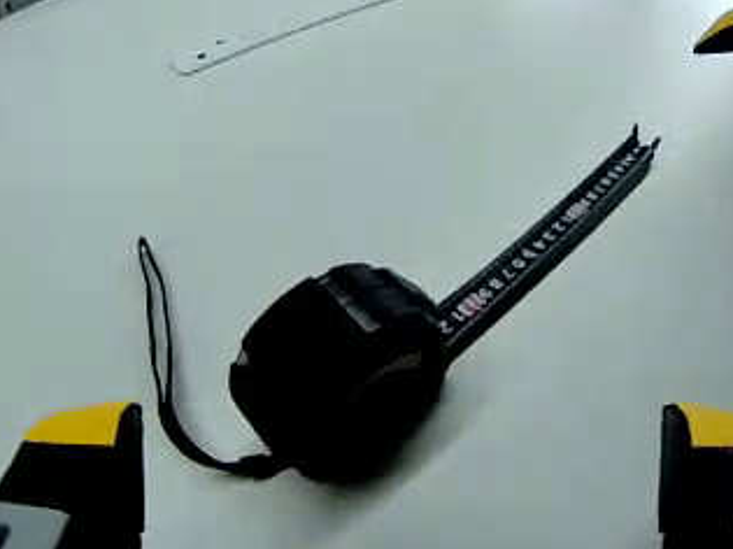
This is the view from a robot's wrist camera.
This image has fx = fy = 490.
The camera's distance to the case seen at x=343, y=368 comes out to 16.2 centimetres.
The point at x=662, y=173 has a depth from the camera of 32.1 centimetres.
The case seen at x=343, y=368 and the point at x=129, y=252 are 20.6 centimetres apart.
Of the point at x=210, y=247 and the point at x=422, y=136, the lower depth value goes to the point at x=210, y=247.
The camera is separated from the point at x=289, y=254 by 29.3 centimetres.
